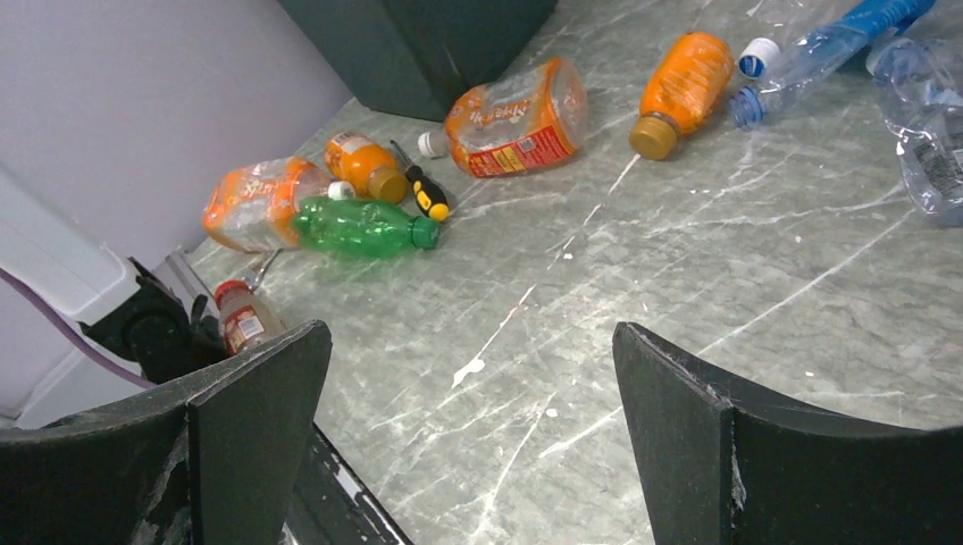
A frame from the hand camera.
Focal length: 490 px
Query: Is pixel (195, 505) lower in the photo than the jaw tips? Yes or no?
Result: yes
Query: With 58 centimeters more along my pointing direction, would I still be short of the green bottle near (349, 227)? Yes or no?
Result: no
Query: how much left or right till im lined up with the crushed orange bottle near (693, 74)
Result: 18.6 centimeters to the right
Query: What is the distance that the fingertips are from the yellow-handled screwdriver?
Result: 39.2 centimeters
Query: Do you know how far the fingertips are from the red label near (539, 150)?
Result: 36.8 centimeters
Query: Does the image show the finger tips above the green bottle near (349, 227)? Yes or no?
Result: no
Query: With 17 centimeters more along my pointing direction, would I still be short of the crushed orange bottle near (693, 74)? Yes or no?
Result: yes
